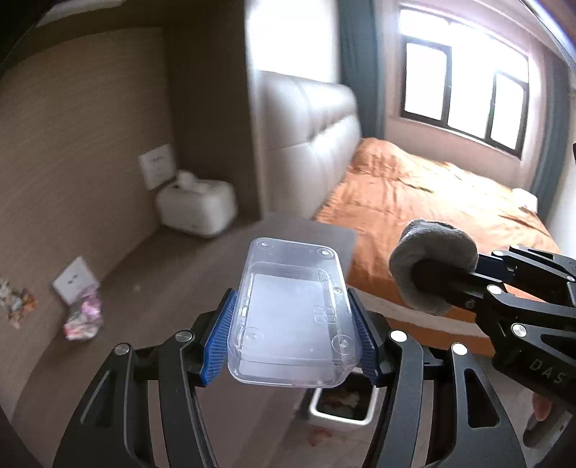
- Tell me the distance from the viewpoint to the spot at <155, 86>. Give it in metres. Answer in a sentence.
- The z-distance from the camera to the spot at <155, 86> is 0.328 metres.
- depth of the spot at <274, 369>
Give it in metres. Answer in a sentence.
- The spot at <274, 369> appears at a camera distance of 0.078 metres.
- dist the spot at <274, 369> to the spot at <187, 208>? Give it in metres. Answer in a sentence.
- The spot at <187, 208> lies at a distance from the spot at <274, 369> of about 0.392 metres.
- Tell me the depth offset from the spot at <309, 301> to the spot at <261, 212>. Give it in metres. Answer in a sentence.
- With the spot at <309, 301> set to zero depth, the spot at <261, 212> sits at 0.368 metres.
- Estimate the distance that separates the spot at <155, 86> and the spot at <309, 301>. Give it in metres. Answer in a sentence.
- distance from the spot at <155, 86> to the spot at <309, 301> is roughly 0.519 metres
- How far from the camera would you say the spot at <187, 208> is? Give it in metres. Answer in a sentence.
- The spot at <187, 208> sits 0.400 metres from the camera.
- Give me the range from the camera to the spot at <360, 125>. Give it in metres. Answer in a sentence.
- The distance between the lens and the spot at <360, 125> is 1.881 metres.
- Give the depth of the spot at <202, 117> relative to the camera. Give it in metres. Answer in a sentence.
- Relative to the camera, the spot at <202, 117> sits at a depth of 0.379 metres.
